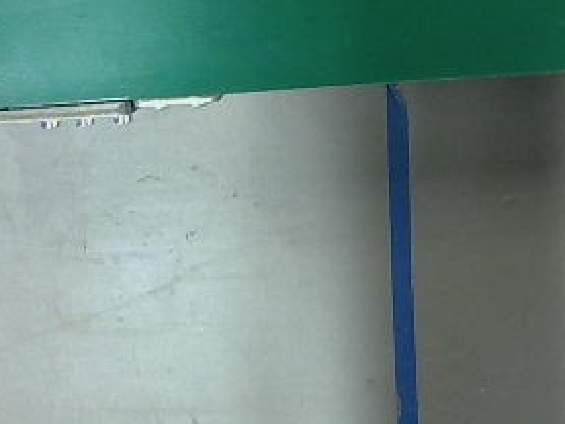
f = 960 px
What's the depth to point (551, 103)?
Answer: I'd say 17.3 inches.
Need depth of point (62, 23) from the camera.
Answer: The depth is 14.7 inches.
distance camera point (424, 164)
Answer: Its depth is about 17.7 inches.
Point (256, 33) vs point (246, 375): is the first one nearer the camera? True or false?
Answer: true
